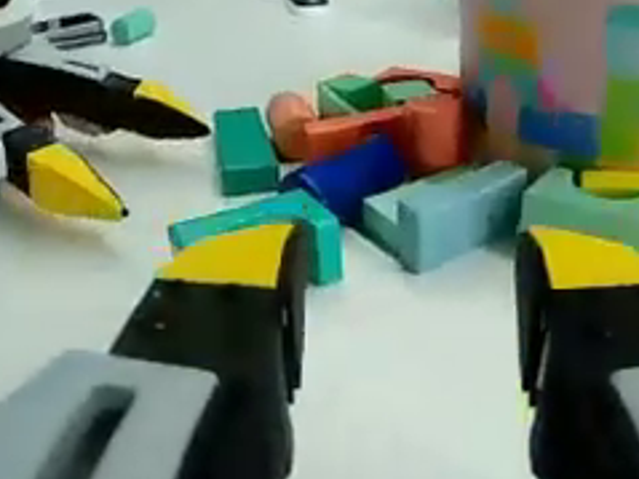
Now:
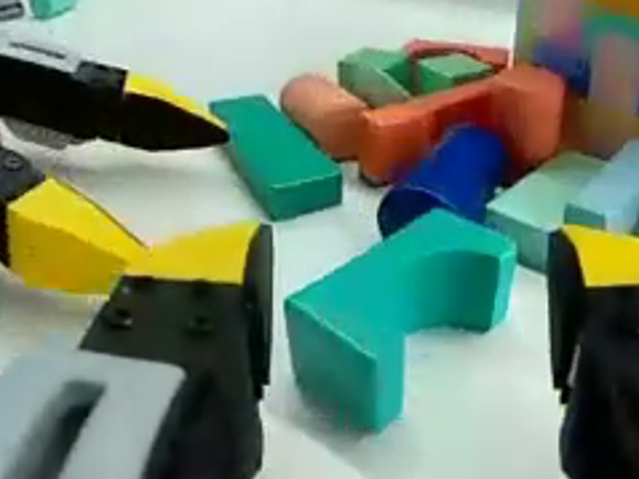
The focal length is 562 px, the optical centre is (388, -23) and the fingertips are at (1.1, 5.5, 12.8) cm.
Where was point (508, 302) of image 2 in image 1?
[342, 266]
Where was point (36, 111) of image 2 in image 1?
[79, 108]
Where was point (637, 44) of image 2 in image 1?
[513, 80]
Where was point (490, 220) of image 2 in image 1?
[363, 209]
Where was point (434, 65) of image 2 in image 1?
[391, 89]
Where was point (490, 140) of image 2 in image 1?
[388, 150]
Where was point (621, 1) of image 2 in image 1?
[500, 43]
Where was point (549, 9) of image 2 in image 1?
[468, 47]
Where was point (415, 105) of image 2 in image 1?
[348, 119]
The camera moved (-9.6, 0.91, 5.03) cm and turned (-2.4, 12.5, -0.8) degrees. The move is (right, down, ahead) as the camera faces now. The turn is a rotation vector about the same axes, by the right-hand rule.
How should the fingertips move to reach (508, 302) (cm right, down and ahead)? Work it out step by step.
Same point in image 1: (342, 266)
Lens distortion: too large to triangulate
Depth by eye ≈ 13.9 cm
Right of the camera ≈ 3.4 cm
Down from the camera ≈ 9.3 cm
From the fingertips = (right, down, depth) - fingertips = (3.4, 9.3, 13.9) - (1.1, 5.5, 12.8) = (2.3, 3.8, 1.1) cm
Between the fingers? no
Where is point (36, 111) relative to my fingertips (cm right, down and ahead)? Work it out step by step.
Same point in image 1: (79, 108)
Lens distortion: too large to triangulate
Depth by eye ≈ 19.0 cm
Right of the camera ≈ -14.2 cm
Down from the camera ≈ 5.4 cm
From the fingertips = (right, down, depth) - fingertips = (-14.2, 5.4, 19.0) - (1.1, 5.5, 12.8) = (-15.3, -0.1, 6.2) cm
Between the fingers? no
